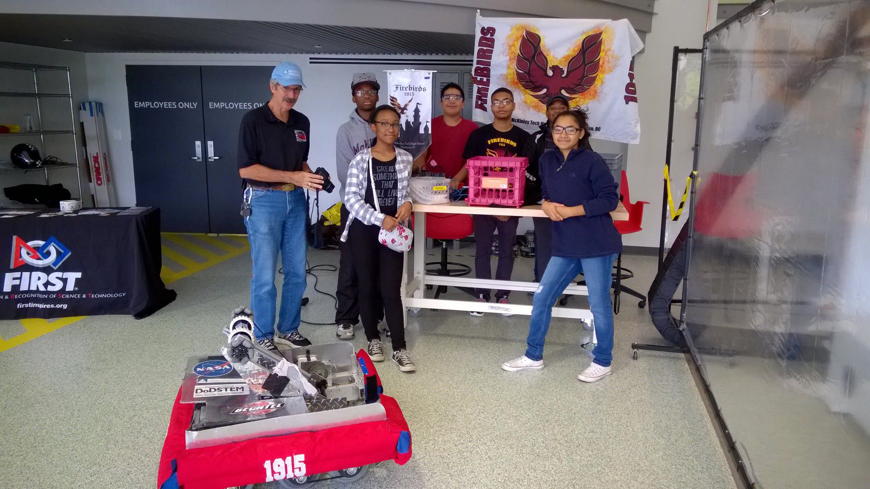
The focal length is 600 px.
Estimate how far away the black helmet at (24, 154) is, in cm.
664.1
